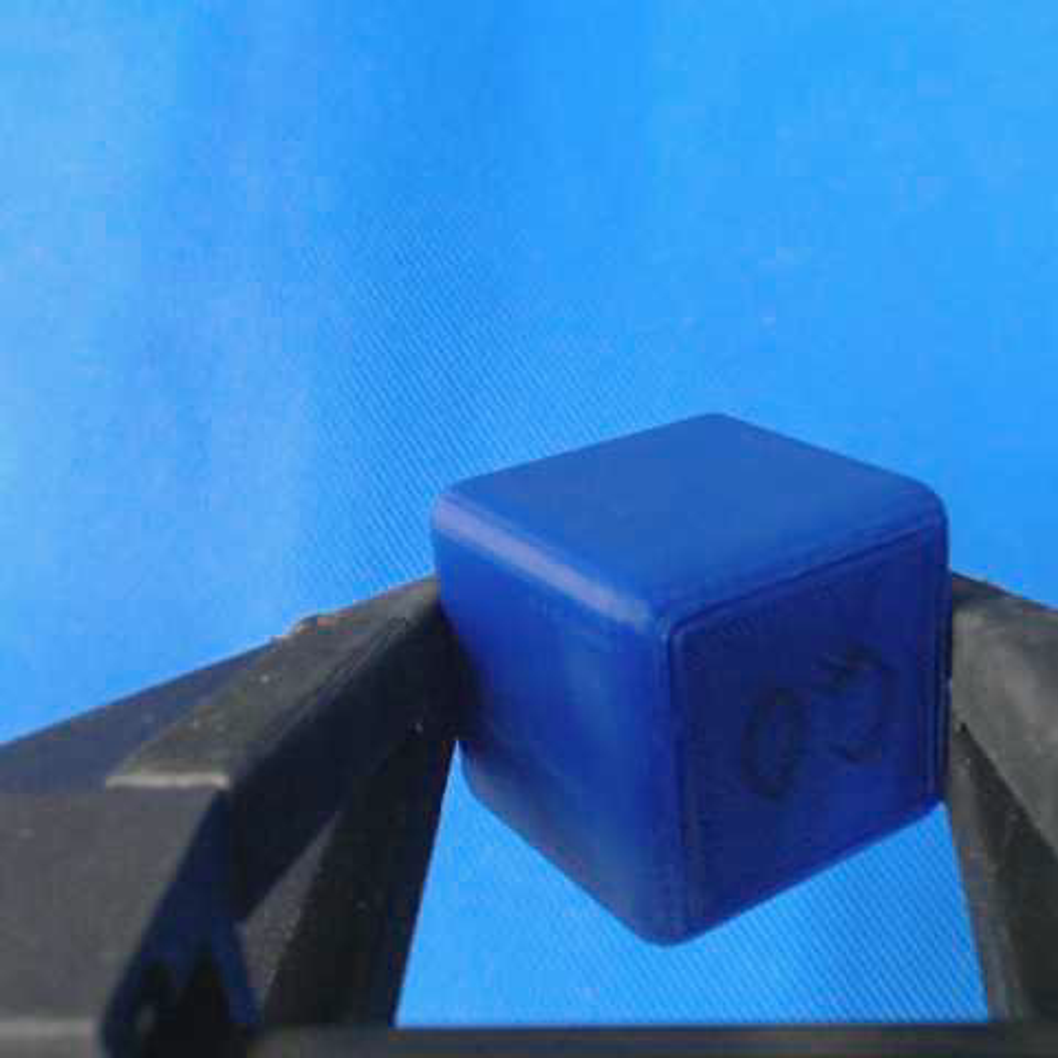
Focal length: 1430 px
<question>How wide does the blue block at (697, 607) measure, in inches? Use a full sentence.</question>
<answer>The width of the blue block at (697, 607) is 1.9 in.</answer>
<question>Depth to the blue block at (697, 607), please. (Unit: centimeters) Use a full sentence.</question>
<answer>In this image, the depth of the blue block at (697, 607) is roughly 12.1 cm.</answer>
